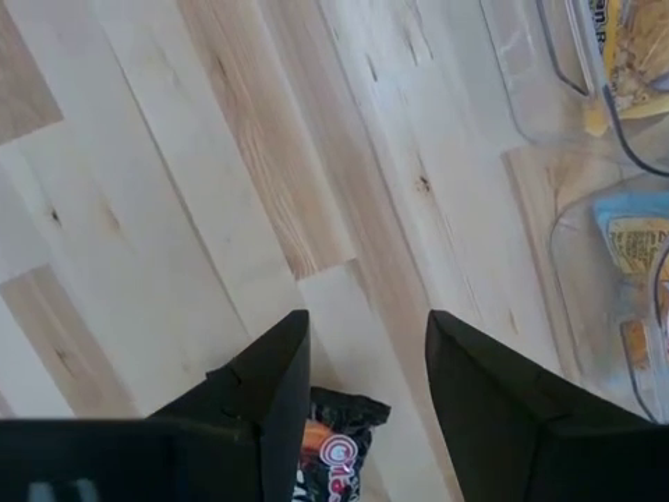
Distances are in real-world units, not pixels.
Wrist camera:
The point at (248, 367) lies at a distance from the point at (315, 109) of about 0.229 metres.
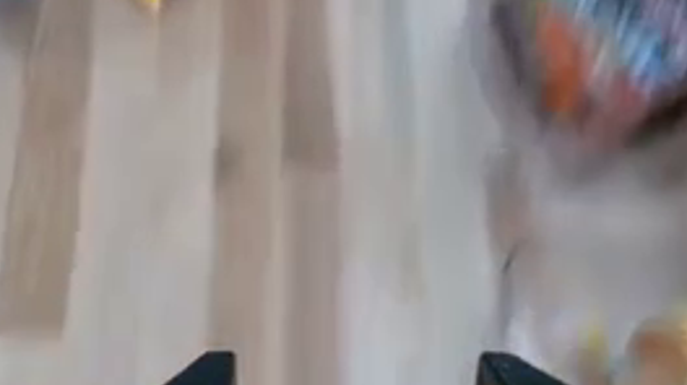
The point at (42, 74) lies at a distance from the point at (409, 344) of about 0.310 metres.
